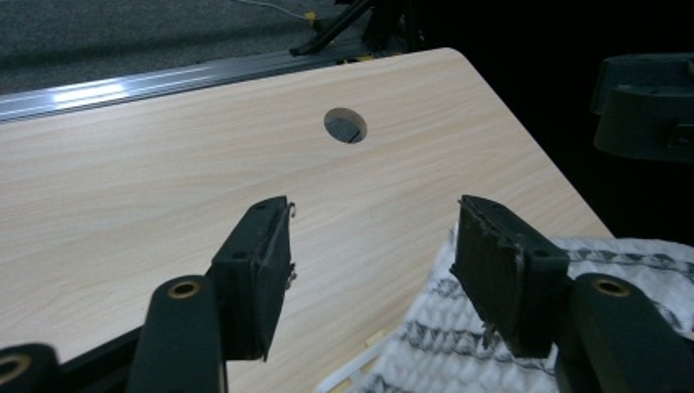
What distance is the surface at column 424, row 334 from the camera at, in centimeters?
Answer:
It's 28.5cm away.
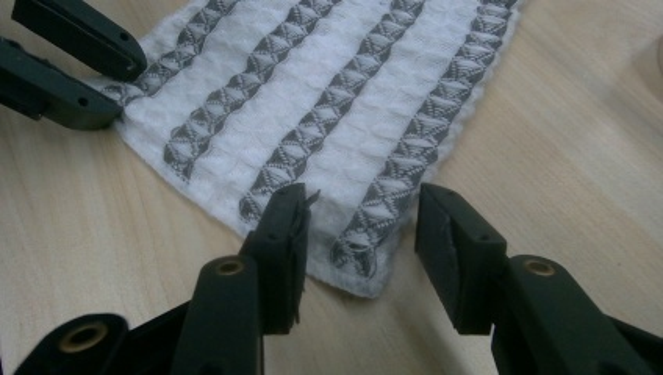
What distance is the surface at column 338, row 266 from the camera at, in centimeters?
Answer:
It's 9.4cm away.
